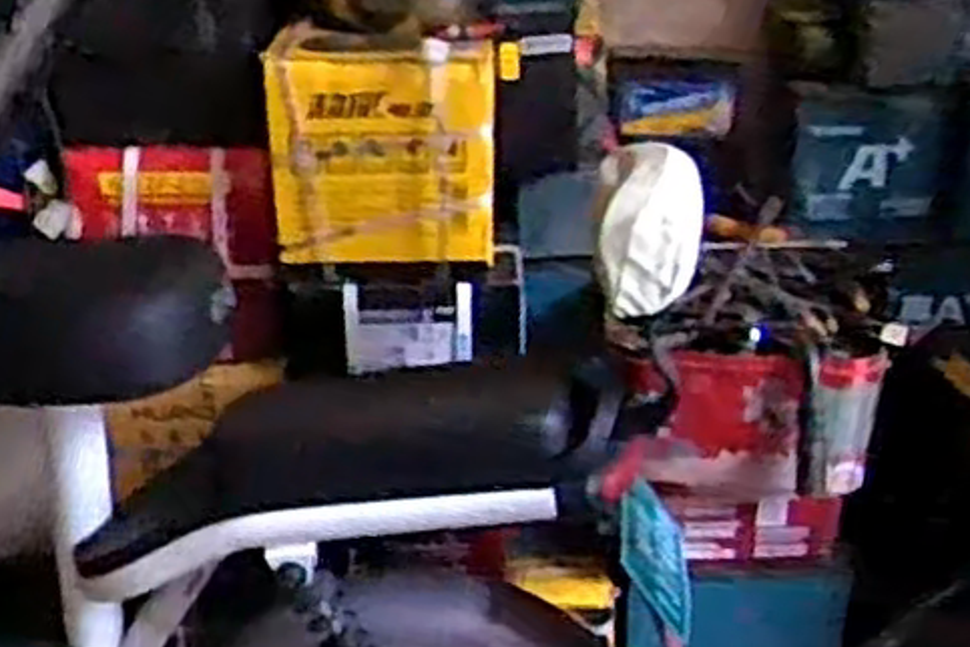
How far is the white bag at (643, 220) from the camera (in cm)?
96.1
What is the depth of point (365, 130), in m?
1.148
